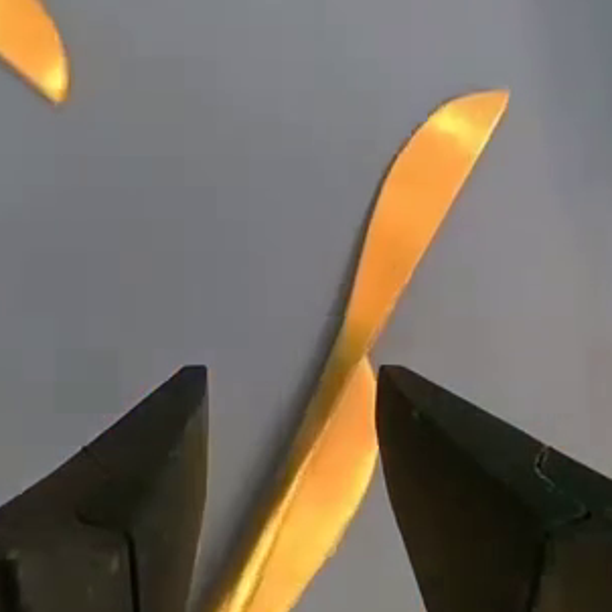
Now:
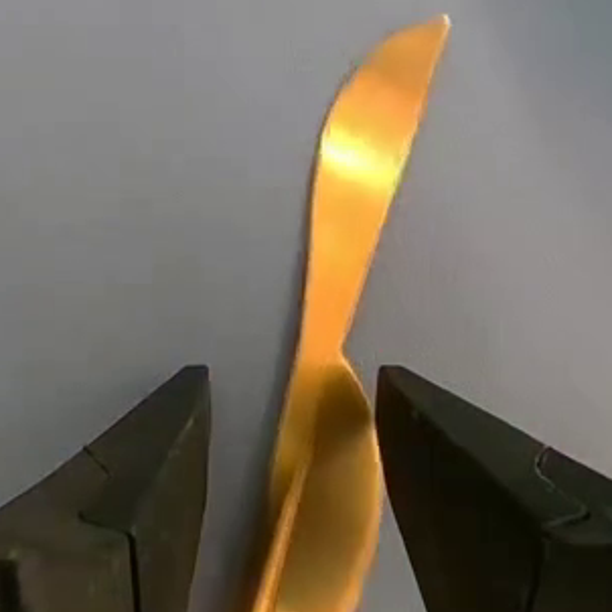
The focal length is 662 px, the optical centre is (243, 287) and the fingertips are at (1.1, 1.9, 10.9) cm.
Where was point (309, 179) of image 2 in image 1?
[367, 212]
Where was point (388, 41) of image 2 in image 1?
[456, 102]
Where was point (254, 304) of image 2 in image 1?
[297, 313]
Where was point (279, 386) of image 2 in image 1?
[305, 389]
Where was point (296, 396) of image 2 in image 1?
[319, 399]
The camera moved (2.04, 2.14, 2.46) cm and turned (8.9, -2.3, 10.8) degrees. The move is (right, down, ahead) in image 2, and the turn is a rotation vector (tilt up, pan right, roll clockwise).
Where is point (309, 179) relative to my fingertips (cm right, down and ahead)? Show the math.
In image 1: (367, 212)
Lens distortion: small
With the camera's turn undone = (367, 212) rotated by (-8.9, 2.3, -10.8) degrees = (387, 290)
Parallax in y = 290 - 179 = 111 px
Pixels from centre = 290 - 287 = 3 px
Depth = (focal length * move down - pixels from centre * move ahead) / parallax = (662 * 2.14 - 3 * 2.46) / 111 = (1416.68 - 7.38) / 111 = 1409.3 / 111 = 12.7 cm
Right of the camera = (x - centre x) * depth / focal length = (309 - 243) * 12.7 / 662 = 1.3 cm
Down from the camera = (y - centre y) * depth / focal length = (179 - 287) * 12.7 / 662 = -2.1 cm
Offset = (right, down, depth) - fingertips = (1.3, -2.1, 12.7) - (1.1, 1.9, 10.9) = (0.2, -4.0, 1.8) cm
If I closed now, would that point be between the fingertips? no
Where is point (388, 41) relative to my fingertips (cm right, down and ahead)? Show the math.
In image 1: (456, 102)
Lens distortion: small
With the camera's turn undone = (456, 102) rotated by (-8.9, 2.3, -10.8) degrees = (449, 169)
Parallax in y = 169 - 41 = 128 px
Pixels from centre = 169 - 287 = -118 px
Depth = (focal length * move down - pixels from centre * move ahead) / parallax = (662 * 2.14 - (-118) * 2.46) / 128 = (1416.68 - (-290.28)) / 128 = 1706.96 / 128 = 13.3 cm
Right of the camera = (x - centre x) * depth / focal length = (388 - 243) * 13.3 / 662 = 2.9 cm
Down from the camera = (y - centre y) * depth / focal length = (41 - 287) * 13.3 / 662 = -4.9 cm
Offset = (right, down, depth) - fingertips = (2.9, -4.9, 13.3) - (1.1, 1.9, 10.9) = (1.8, -6.8, 2.4) cm
If I closed now, would that point be between the fingertips? no
